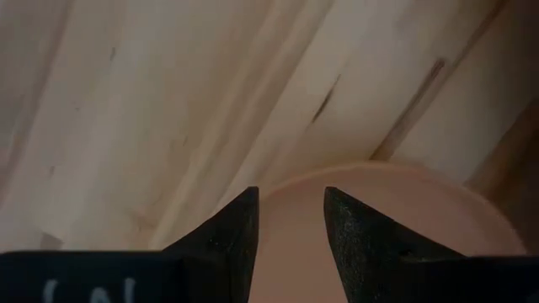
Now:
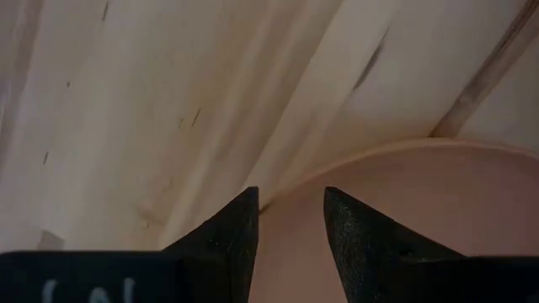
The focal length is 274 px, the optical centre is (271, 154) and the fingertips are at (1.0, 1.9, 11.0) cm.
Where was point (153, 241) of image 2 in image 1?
[145, 243]
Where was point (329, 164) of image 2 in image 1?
[294, 181]
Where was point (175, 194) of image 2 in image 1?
[166, 203]
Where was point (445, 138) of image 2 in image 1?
[382, 161]
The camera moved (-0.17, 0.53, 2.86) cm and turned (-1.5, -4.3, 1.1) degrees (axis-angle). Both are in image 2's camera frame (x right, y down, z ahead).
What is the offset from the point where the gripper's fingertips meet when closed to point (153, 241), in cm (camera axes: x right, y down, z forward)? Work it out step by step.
Same point in image 1: (145, 243)
Lens distortion: small, but the shift is too small to rely on once the turn is undone
Depth by eye ≈ 13.5 cm
Right of the camera = (x - centre x) × depth / focal length = (153 - 271) × 13.5 / 274 = -5.8 cm
Down from the camera = (y - centre y) × depth / focal length = (241 - 154) × 13.5 / 274 = 4.3 cm
From the fingertips = (right, down, depth) - fingertips = (-5.8, 4.3, 13.5) - (1.0, 1.9, 11.0) = (-6.8, 2.4, 2.5) cm
Would closing now pinch that exact spot? no
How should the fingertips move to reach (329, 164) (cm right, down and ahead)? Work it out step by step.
Same point in image 1: (294, 181)
Lens distortion: small
Corrected for the turn = (294, 181) rotated by (1.5, 4.3, -1.1) degrees = (315, 173)
Shift in x = 315 - 329 = -14 px
Pixels from centre = 315 - 271 = 44 px
Depth = (focal length × move right - pixels from centre × move ahead) / shift = (274 × (-0.17) - 44 × 2.86) / (-14) = (-46.58 - 125.84) / (-14) = -172.42 / (-14) = 12.3 cm
Right of the camera = (x - centre x) × depth / focal length = (329 - 271) × 12.3 / 274 = 2.6 cm
Down from the camera = (y - centre y) × depth / focal length = (164 - 154) × 12.3 / 274 = 0.4 cm
From the fingertips = (right, down, depth) - fingertips = (2.6, 0.4, 12.3) - (1.0, 1.9, 11.0) = (1.6, -1.5, 1.3) cm
Would closing now pinch that exact spot? no
